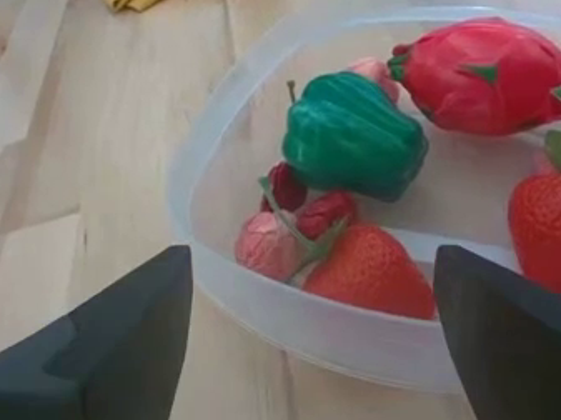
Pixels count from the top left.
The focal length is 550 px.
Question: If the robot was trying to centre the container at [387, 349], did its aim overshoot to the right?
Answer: no

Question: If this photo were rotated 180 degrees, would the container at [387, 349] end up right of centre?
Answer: no

